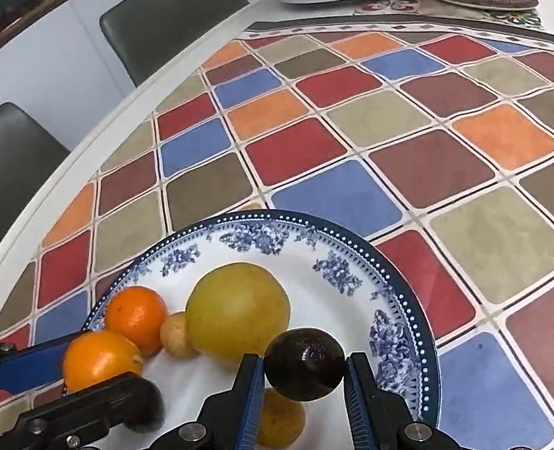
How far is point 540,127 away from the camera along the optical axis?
0.753 ft

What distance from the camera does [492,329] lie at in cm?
15.1

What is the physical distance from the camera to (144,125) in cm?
41.4

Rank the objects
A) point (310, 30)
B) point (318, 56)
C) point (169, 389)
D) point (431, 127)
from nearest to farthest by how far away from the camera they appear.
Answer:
point (169, 389)
point (431, 127)
point (318, 56)
point (310, 30)

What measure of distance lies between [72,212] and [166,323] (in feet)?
0.772

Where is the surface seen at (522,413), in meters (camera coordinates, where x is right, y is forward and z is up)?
(0.111, 0.120, -0.083)

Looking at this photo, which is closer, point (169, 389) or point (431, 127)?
point (169, 389)

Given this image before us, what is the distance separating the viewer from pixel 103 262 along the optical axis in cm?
27.3

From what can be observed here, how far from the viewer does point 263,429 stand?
132mm

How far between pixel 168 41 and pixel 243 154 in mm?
580

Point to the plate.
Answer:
(407, 332)

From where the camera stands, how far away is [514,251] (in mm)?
173

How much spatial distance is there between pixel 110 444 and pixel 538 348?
23.8cm

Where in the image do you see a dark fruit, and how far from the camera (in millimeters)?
(306, 363), 110 millimeters

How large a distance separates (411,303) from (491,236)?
0.242 feet

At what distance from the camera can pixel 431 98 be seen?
0.285 meters

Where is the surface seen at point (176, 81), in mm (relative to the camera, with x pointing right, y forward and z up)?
(-145, 480, 208)

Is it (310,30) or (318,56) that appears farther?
(310,30)

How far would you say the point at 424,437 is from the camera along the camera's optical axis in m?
0.068
